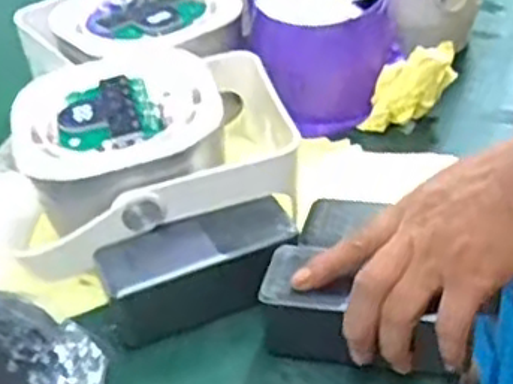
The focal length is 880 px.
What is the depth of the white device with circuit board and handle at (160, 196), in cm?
65.2
